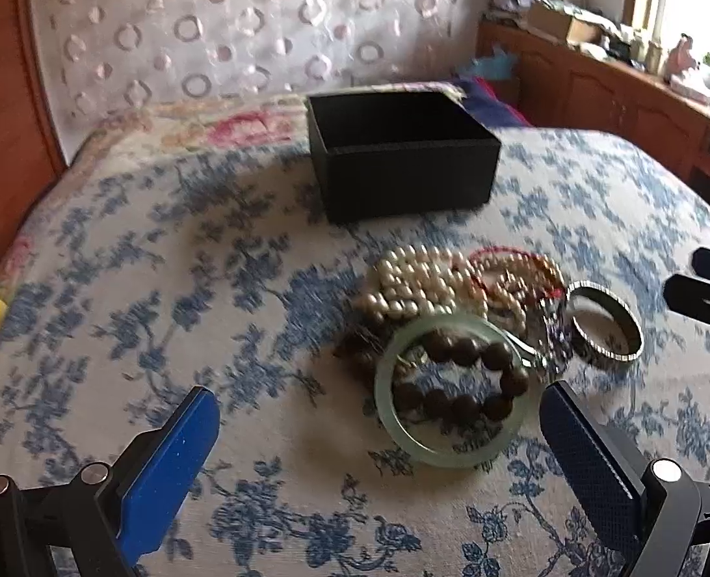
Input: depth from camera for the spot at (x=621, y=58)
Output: 128.4 centimeters
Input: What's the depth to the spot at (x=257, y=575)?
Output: 12.4 centimeters
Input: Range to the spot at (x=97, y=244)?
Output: 27.4 centimeters
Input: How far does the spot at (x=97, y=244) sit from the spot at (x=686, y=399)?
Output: 42.5 centimeters
